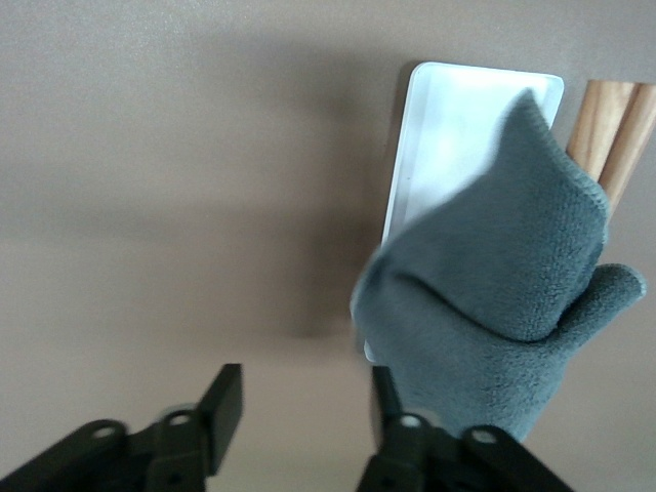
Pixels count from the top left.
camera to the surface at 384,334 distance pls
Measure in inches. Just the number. 10.7
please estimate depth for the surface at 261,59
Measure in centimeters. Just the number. 23.9
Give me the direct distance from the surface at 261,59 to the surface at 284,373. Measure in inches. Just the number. 9.9
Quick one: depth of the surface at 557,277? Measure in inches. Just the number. 6.9
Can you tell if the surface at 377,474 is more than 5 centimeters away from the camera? Yes.
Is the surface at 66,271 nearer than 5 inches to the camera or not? No.
